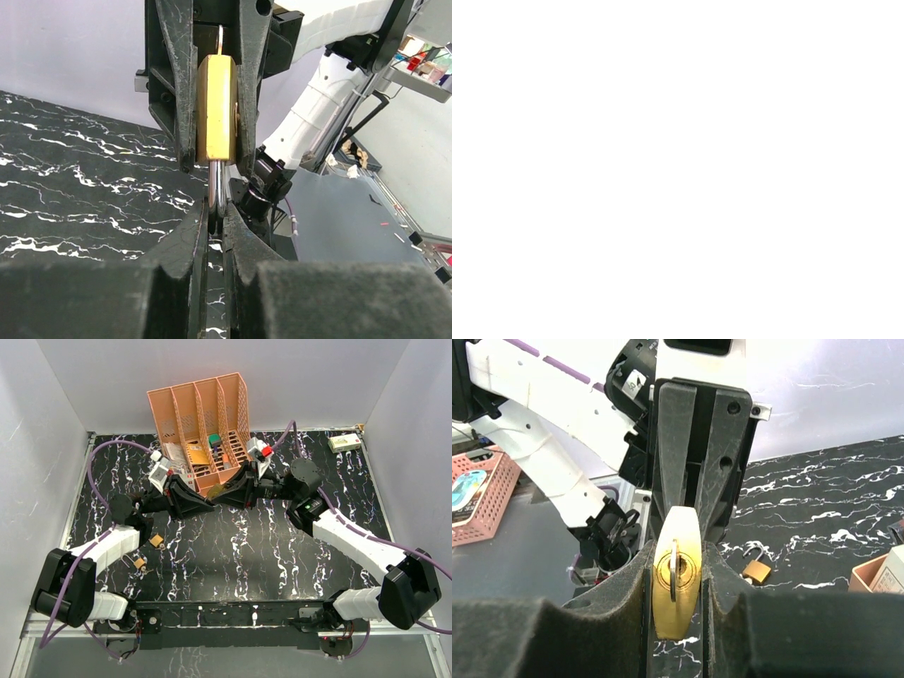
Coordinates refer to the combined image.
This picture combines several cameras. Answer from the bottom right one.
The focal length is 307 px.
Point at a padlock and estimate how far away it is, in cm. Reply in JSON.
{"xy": [676, 611], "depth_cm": 10.6}
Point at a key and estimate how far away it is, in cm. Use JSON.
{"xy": [673, 575], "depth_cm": 10.5}
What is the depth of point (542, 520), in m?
0.756
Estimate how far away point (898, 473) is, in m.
0.599
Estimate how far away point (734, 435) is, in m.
0.185
